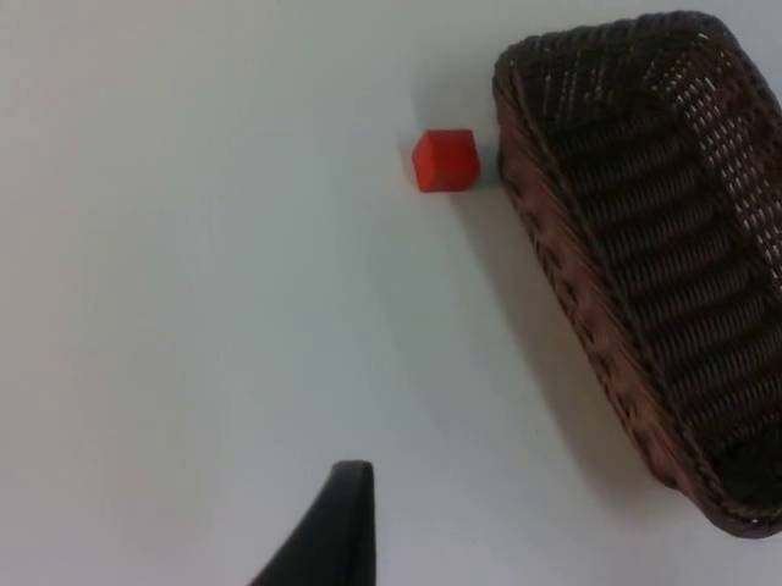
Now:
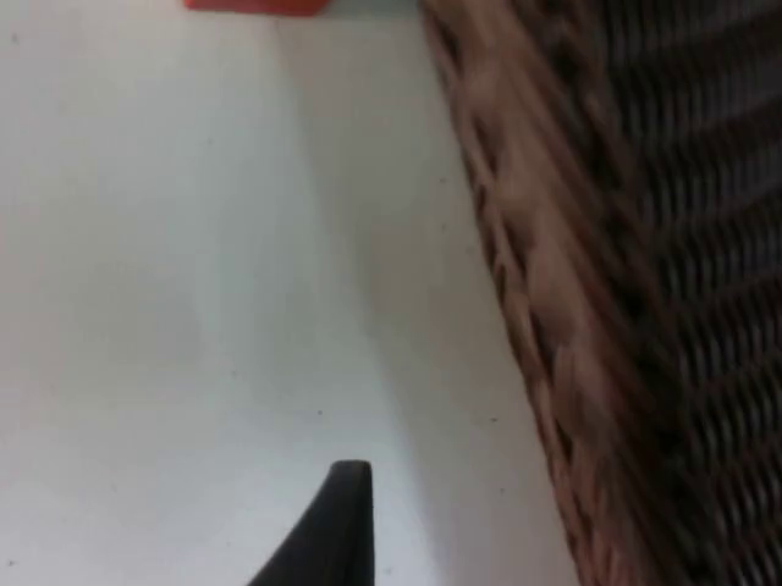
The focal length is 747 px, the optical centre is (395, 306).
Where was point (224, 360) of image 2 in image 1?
[452, 312]
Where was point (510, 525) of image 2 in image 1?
[581, 383]
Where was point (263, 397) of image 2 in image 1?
[468, 326]
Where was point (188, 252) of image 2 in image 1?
[434, 275]
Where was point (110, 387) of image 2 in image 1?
[415, 321]
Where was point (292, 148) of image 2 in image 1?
[464, 239]
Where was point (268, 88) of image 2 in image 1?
[452, 220]
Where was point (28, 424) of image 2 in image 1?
[391, 332]
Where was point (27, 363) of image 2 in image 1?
[388, 312]
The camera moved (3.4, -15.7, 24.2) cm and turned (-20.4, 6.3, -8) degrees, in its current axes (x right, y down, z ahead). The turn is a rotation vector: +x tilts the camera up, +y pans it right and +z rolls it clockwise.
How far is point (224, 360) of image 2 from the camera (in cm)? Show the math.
In image 1: (452, 312)
Lens distortion: small
Without the rotation = (452, 312) rotated by (20.4, -6.3, 8) degrees = (388, 39)
Disparity in y = 39 - 360 = -321 px
Pixels from centre = 39 - 306 = -267 px
Depth = (focal length · move down - pixels from centre · move ahead) / disparity = (747 · (-15.7) - (-267) · 24.2) / (-321) = (-11727.9 - (-6461.4)) / (-321) = -5266.5 / (-321) = 16.4 cm
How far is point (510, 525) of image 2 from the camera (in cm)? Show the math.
In image 1: (581, 383)
Lens distortion: small
Without the rotation = (581, 383) rotated by (20.4, -6.3, 8) degrees = (505, 134)
Disparity in y = 134 - 525 = -391 px
Pixels from centre = 134 - 306 = -172 px
Depth = (focal length · move down - pixels from centre · move ahead) / disparity = (747 · (-15.7) - (-172) · 24.2) / (-391) = (-11727.9 - (-4162.4)) / (-391) = -7565.5 / (-391) = 19.3 cm
